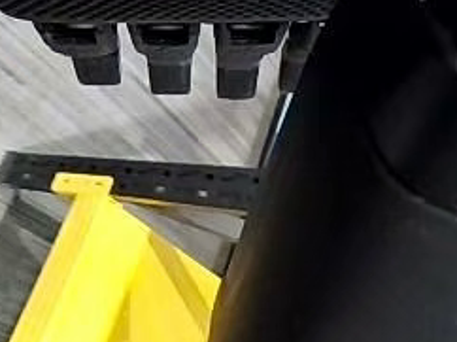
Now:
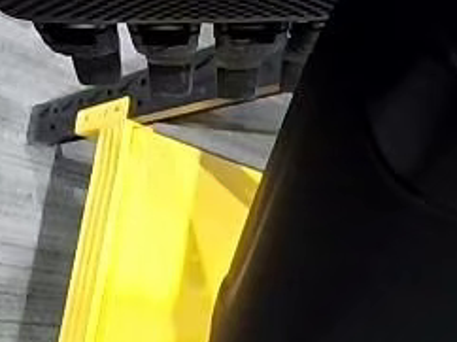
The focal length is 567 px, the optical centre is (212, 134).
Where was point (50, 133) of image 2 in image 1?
[19, 179]
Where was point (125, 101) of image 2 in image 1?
[108, 179]
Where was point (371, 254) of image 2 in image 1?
on the gripper
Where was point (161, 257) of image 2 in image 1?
[100, 308]
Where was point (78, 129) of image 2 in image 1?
[55, 187]
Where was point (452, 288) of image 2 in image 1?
on the gripper
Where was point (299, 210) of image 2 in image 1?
on the gripper
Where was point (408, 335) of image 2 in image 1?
on the gripper
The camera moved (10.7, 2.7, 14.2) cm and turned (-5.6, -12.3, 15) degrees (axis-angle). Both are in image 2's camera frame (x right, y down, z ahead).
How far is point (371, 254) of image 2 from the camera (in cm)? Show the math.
Same point in image 1: it moves with the camera, so can't triangulate
Depth: about 6.6 cm
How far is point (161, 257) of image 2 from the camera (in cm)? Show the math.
Same point in image 1: (100, 308)
Lens distortion: small
Without the rotation = (100, 308) rotated by (5.6, 12.3, -15) degrees = (263, 254)
Disparity in x = 263 - 161 = 102 px
Pixels from centre = 263 - 212 = 51 px
Depth = (focal length * move right - pixels from centre * move ahead) / disparity = (567 * 10.7 - 51 * 14.2) / 102 = (6066.9 - 724.2) / 102 = 5342.7 / 102 = 52.4 cm
